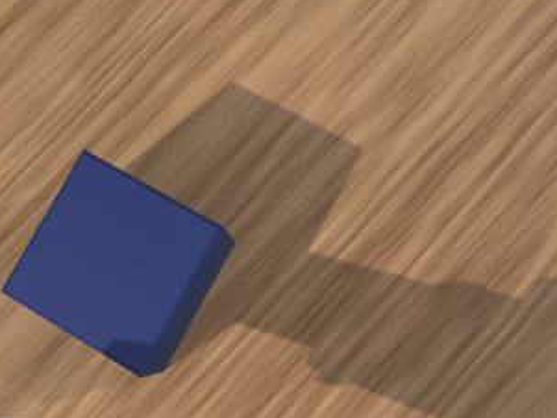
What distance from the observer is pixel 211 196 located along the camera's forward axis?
198 millimetres

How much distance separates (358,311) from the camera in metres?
0.194

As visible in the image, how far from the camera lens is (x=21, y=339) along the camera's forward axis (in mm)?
195

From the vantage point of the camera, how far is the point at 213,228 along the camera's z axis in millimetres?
166

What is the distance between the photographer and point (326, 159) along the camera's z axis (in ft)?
0.651

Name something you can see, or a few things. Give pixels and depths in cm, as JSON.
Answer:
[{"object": "block", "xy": [119, 265], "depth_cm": 16.6}]

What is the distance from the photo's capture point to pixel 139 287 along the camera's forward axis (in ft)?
0.542
